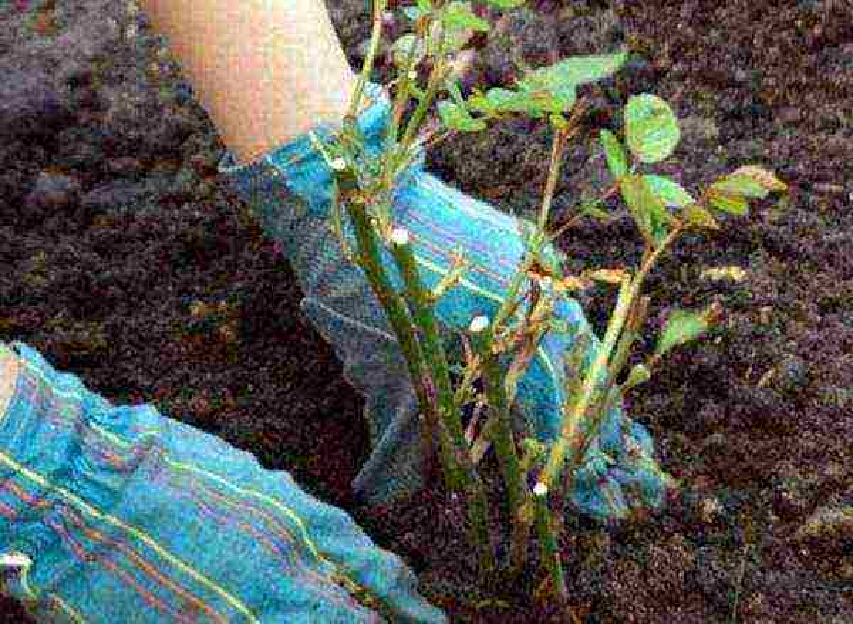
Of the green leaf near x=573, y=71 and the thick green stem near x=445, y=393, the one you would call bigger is the thick green stem.
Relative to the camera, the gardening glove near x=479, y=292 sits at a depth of 29.3 in.
